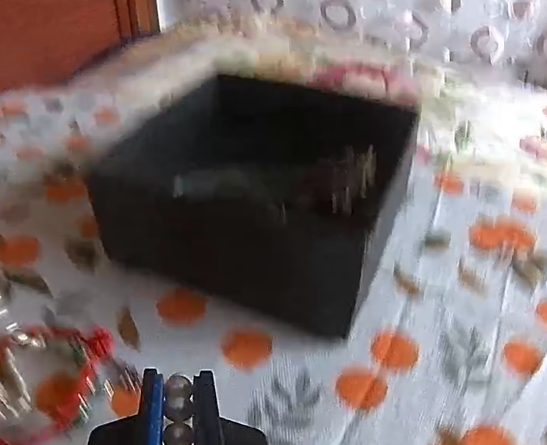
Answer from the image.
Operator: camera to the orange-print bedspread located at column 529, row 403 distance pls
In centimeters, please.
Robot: Estimated at 17.4 cm.
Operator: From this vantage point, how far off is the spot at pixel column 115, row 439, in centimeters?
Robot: About 8.3 cm from the camera.
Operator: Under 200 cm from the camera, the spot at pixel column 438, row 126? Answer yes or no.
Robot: yes
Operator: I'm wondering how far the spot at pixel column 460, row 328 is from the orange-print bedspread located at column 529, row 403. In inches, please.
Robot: They're about 1.9 in apart.
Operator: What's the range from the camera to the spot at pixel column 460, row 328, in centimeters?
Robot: About 20.5 cm.
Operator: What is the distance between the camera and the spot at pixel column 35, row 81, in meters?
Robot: Estimated at 1.028 m.
